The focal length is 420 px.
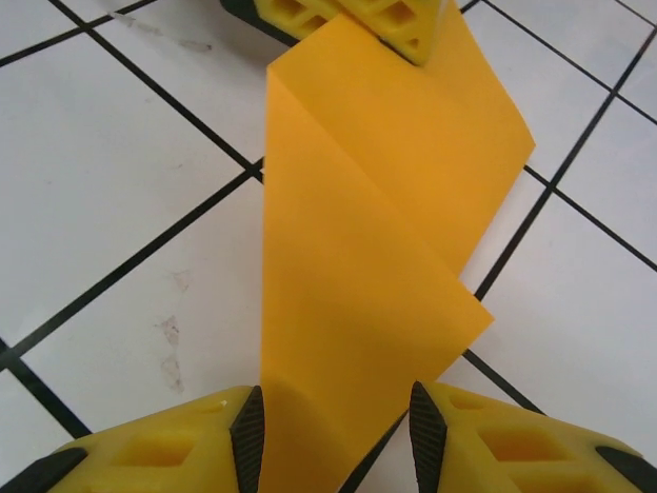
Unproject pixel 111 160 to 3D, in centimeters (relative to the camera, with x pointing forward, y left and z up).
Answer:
(15.4, 8.1, 3.2)

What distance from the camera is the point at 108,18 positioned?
0.608 ft

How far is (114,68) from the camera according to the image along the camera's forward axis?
0.173 metres

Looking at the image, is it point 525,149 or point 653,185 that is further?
point 653,185

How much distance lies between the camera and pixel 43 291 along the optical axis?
0.423ft

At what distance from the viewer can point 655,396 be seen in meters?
0.160

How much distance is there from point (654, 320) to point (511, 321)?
71mm

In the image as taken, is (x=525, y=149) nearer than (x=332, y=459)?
No

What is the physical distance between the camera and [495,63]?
23.3 centimetres

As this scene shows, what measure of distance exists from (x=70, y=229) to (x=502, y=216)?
17.1cm

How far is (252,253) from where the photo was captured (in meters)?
0.150

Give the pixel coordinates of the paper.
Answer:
(361, 260)

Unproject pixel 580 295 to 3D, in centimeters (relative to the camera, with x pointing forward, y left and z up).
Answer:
(17.4, -10.7, -2.1)

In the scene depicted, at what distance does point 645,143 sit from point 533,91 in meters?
0.070

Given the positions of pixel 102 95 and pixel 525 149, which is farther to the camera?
pixel 525 149

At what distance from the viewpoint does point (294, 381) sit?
11.4 centimetres

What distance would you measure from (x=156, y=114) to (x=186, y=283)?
2.94 inches

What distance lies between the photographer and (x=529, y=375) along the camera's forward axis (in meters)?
0.152
